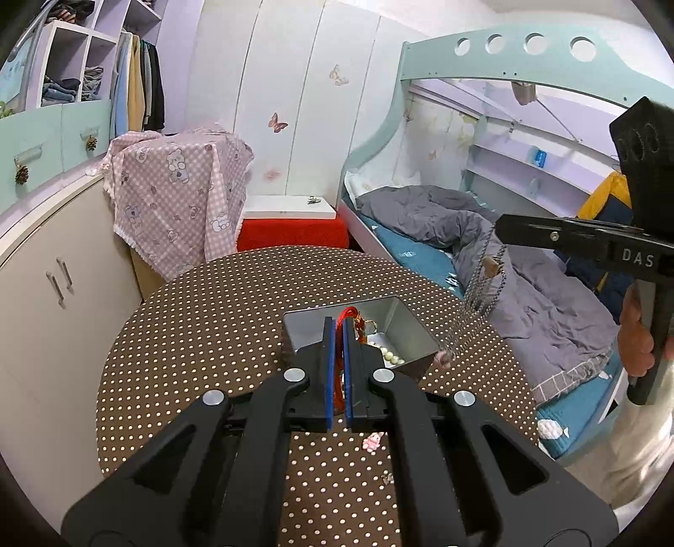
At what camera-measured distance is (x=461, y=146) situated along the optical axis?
1892 mm

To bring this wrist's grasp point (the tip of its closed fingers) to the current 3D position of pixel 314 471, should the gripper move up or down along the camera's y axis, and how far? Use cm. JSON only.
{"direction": "down", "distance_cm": 15.1}

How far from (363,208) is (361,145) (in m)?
0.516

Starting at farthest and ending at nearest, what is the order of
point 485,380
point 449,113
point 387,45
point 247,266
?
point 449,113 → point 387,45 → point 247,266 → point 485,380

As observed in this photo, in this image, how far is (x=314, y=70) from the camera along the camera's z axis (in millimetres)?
1316

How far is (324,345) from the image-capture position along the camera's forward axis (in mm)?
95

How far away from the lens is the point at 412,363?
225 millimetres

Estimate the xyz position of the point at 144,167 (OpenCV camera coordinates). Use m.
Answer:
(-0.726, -0.349, 0.731)

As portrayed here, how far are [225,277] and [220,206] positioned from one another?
0.602 m

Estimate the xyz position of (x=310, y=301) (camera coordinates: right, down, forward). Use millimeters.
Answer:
(-40, 60, 376)

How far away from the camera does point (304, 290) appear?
1.290 ft

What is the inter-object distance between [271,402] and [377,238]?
1.307 meters

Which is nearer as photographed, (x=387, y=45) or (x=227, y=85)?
(x=227, y=85)

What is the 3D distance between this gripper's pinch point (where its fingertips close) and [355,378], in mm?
52

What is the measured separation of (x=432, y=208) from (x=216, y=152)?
1173 mm

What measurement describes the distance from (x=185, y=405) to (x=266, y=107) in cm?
162.7

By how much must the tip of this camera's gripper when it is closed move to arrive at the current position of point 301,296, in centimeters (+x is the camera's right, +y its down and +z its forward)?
(-5.4, 2.0, 25.1)

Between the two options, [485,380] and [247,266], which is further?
[247,266]

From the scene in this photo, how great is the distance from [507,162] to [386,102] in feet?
3.396

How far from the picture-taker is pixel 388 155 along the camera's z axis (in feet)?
5.847

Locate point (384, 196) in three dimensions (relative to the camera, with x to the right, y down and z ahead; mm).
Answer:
(287, -392, 1560)

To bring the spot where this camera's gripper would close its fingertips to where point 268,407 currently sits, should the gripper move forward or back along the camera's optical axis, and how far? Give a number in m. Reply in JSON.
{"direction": "back", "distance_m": 0.068}

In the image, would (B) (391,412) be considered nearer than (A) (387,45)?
Yes

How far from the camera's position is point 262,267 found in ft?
1.390

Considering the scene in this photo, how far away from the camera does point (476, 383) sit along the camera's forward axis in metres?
0.278

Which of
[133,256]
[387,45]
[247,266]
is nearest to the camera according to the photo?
[247,266]

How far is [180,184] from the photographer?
816mm
